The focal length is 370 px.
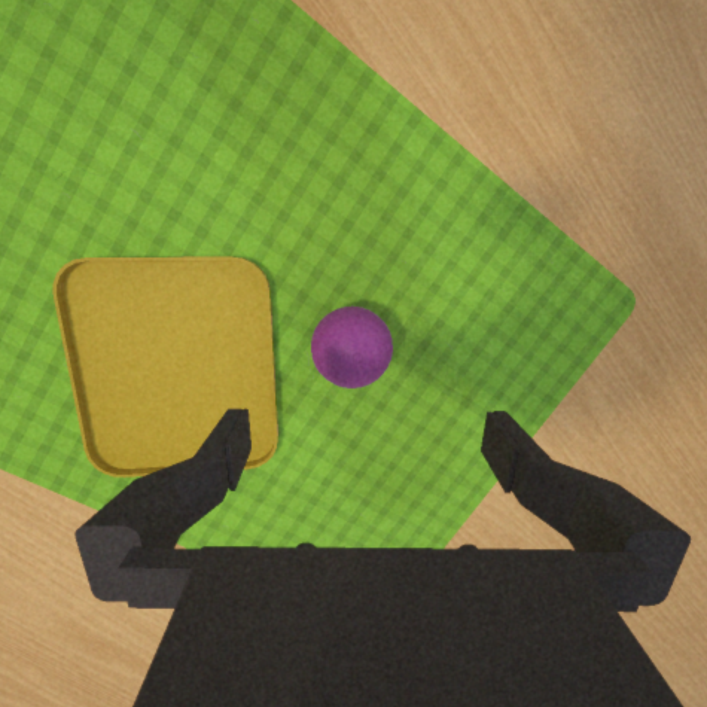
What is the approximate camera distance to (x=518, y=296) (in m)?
0.297

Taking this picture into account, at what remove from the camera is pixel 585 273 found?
0.984ft

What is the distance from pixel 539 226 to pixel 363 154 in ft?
0.468

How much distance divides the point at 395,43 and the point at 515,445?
0.261 meters

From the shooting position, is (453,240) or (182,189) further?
(453,240)

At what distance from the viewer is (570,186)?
0.924 ft

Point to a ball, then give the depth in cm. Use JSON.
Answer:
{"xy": [352, 347], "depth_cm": 23.1}

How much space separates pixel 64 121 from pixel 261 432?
0.793ft

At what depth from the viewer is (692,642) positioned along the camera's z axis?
435 millimetres

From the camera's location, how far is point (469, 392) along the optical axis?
0.313 meters

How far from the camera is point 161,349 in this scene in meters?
0.266

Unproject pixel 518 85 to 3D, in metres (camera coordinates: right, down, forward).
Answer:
(0.114, -0.184, 0.258)

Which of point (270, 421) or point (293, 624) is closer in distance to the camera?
point (293, 624)

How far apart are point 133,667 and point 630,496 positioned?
0.444 metres

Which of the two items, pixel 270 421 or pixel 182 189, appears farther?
pixel 270 421

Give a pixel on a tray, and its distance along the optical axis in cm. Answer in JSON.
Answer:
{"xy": [165, 356], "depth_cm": 26.8}

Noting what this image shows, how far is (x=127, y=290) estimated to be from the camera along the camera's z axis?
0.830ft

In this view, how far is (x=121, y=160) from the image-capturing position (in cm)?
23.5

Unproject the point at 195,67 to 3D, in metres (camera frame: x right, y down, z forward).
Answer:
(-0.098, -0.178, 0.228)
